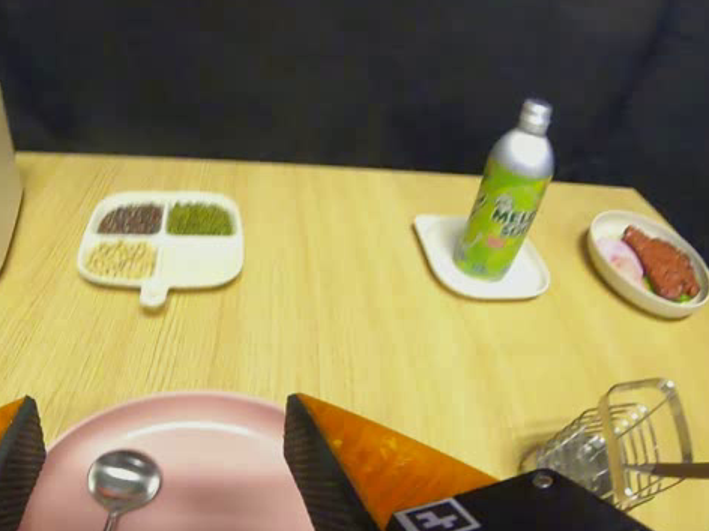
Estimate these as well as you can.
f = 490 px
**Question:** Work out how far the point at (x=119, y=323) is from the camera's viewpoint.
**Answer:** Roughly 38.1 cm.

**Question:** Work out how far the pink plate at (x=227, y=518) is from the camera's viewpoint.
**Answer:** Roughly 26.3 cm.

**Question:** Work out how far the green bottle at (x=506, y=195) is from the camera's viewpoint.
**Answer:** Roughly 44.5 cm.

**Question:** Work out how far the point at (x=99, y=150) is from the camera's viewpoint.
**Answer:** Roughly 72.1 cm.

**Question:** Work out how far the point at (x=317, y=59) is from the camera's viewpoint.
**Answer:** Roughly 64.1 cm.

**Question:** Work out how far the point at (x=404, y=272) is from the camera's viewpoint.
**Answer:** Roughly 51.8 cm.

